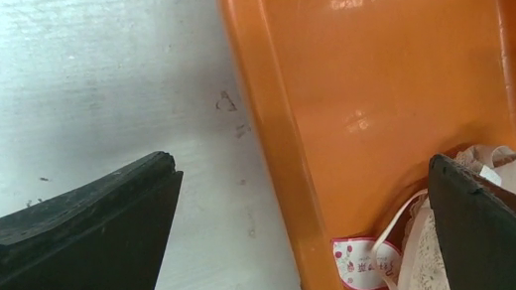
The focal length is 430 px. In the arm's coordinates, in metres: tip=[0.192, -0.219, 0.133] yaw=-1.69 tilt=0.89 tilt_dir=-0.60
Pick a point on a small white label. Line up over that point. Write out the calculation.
Small white label: pixel (355, 261)
Spot straight below the gripper: (279, 153)
Error right in the picture ~ 0.102 m
Error up in the picture ~ -0.108 m
Picture right, in the arm's axes = (cos(yaw), sin(yaw)) = (cos(-1.69), sin(-1.69)) = (-0.119, -0.993)
Picture up, in the arm's axes = (-sin(yaw), cos(yaw)) = (0.993, -0.119)
Move = error right * picture right + error up * picture up = 0.102 * (-0.119, -0.993) + (-0.108) * (0.993, -0.119) = (-0.119, -0.088) m
Target = tip + move = (0.192, -0.219) + (-0.119, -0.088) = (0.073, -0.307) m
Length of the move = sqrt((-0.119)**2 + (-0.088)**2) = 0.148 m
Lined up to begin with (within 0.02 m)? 0.148 >= 0.02, so no
